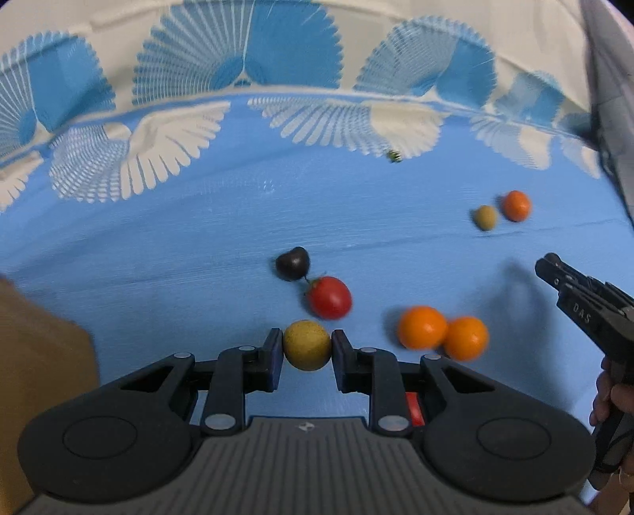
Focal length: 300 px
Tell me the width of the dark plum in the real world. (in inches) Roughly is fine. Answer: 1 inch.
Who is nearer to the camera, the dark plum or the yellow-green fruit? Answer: The yellow-green fruit.
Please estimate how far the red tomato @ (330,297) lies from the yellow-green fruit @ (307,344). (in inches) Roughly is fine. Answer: 3 inches.
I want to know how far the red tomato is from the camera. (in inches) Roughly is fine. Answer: 8 inches.
